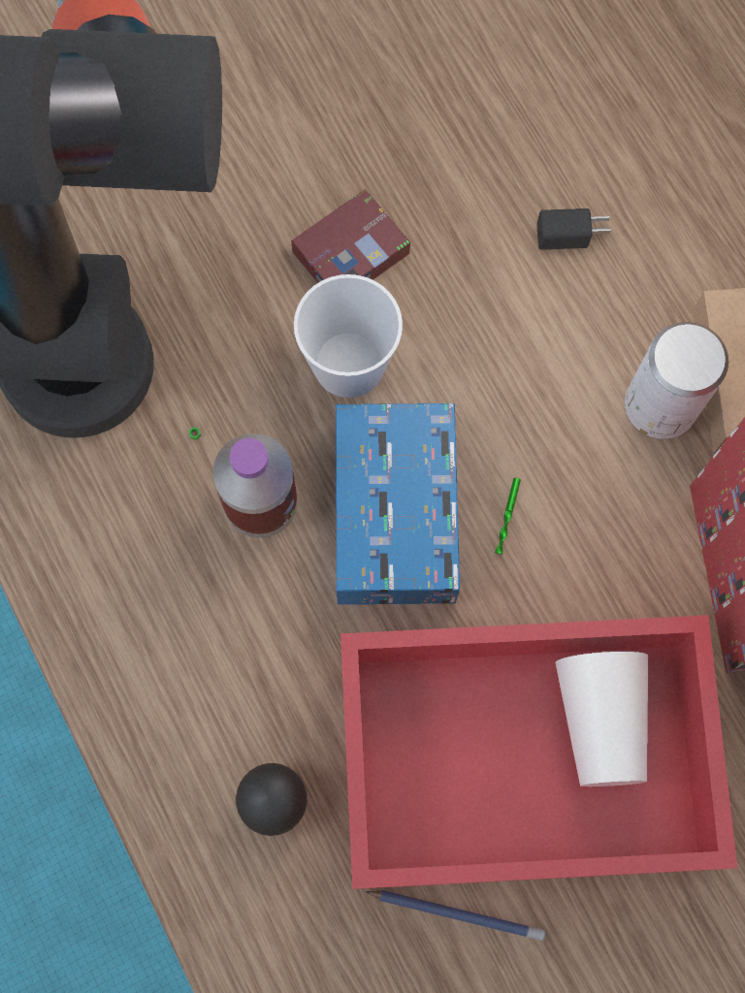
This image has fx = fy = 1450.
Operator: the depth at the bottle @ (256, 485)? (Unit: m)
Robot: 1.16
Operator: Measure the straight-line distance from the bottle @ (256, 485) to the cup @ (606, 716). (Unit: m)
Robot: 0.34
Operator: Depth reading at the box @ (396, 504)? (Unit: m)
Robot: 1.22
